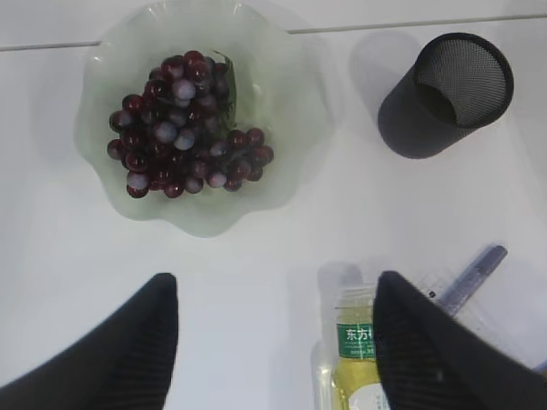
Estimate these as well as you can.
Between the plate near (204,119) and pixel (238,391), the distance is 246 mm.
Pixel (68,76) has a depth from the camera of 445 mm.
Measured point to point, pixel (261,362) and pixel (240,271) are 84 mm apart.
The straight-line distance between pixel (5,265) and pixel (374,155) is 367 mm.
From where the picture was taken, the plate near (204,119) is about 393 mm away.
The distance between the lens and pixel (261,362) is 418 mm.
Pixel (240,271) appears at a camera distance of 429 mm.
